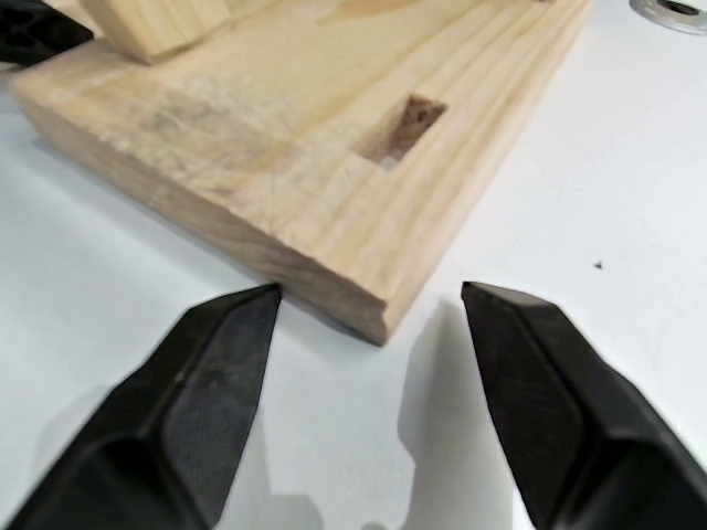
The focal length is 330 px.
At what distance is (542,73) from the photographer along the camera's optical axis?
0.14 metres

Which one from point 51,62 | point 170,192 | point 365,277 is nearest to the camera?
point 365,277

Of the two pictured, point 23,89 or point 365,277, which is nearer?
point 365,277

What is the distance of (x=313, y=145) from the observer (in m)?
0.10

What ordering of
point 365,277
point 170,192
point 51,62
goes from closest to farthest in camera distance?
point 365,277 → point 170,192 → point 51,62

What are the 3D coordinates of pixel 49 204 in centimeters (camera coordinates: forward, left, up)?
(12.7, 11.8, 2.9)

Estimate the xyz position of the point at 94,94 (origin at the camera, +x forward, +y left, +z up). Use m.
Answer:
(0.116, 0.092, 0.065)

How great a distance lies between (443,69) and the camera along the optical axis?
13.2cm

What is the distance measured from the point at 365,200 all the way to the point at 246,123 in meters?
0.05

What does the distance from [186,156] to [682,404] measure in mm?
159

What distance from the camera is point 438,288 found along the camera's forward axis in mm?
110

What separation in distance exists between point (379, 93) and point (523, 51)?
71mm

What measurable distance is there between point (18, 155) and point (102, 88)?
0.06 m

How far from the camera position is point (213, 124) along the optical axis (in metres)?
0.11

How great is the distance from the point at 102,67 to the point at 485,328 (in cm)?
16.3

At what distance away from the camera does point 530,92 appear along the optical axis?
0.427 feet

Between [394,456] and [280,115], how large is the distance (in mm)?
110

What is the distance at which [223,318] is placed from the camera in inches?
2.76

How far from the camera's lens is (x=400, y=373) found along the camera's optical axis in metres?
0.10

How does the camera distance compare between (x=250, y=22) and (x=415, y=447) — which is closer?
(x=415, y=447)

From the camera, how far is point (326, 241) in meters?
0.08

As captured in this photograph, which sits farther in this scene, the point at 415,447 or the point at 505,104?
the point at 505,104

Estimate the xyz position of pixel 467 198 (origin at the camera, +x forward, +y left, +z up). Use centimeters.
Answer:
(10.8, -3.5, 2.7)
